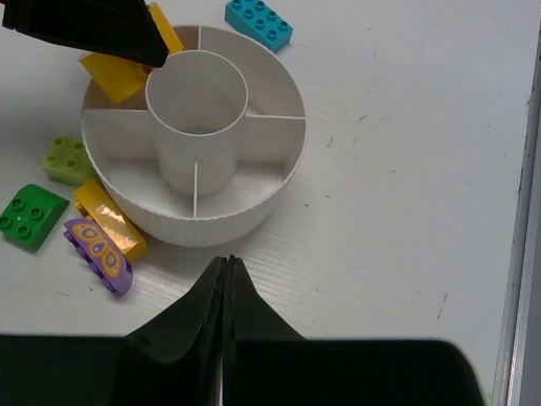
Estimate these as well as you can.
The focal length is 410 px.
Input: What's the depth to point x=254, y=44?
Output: approximately 11.7 inches
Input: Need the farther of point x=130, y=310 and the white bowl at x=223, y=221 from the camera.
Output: point x=130, y=310
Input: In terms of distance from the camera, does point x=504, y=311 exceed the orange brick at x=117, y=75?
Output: yep
